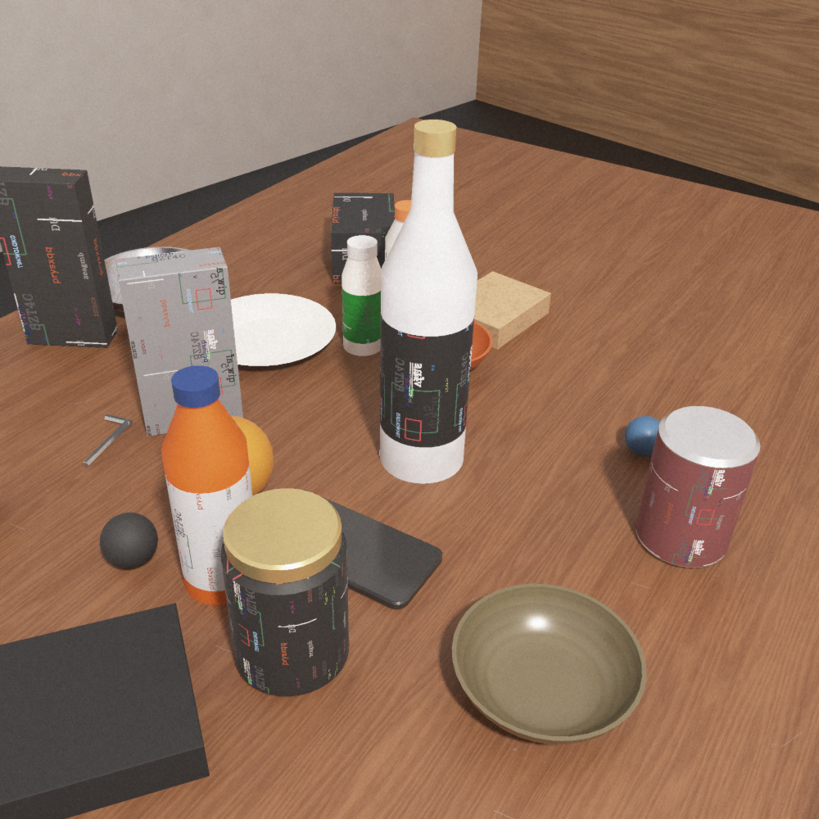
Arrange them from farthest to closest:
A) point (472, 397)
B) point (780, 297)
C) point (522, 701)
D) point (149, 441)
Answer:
point (780, 297) → point (472, 397) → point (149, 441) → point (522, 701)

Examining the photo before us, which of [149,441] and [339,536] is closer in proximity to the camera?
[339,536]

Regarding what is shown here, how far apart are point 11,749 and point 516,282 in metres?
0.71

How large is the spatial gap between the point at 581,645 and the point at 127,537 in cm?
34.1

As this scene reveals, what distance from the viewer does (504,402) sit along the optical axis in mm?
888

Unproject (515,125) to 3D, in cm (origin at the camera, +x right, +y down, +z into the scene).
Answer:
(51.3, -137.2, 435.3)

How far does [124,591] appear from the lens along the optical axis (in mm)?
677

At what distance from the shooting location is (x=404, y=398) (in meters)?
0.74

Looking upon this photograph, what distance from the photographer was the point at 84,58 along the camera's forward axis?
306.7 cm

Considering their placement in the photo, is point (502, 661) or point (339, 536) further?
point (502, 661)

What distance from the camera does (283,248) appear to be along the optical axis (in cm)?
115.1

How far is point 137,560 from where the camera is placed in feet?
2.22

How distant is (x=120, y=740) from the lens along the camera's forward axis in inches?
21.22

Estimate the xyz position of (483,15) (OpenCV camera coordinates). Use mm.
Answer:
(364, -1937, 4420)

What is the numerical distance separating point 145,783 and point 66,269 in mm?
542

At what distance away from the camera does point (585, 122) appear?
14.023ft

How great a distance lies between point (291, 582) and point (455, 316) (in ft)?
0.84

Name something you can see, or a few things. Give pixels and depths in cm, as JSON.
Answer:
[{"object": "ball", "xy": [128, 540], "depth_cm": 67.0}, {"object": "box", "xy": [178, 327], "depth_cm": 77.6}]
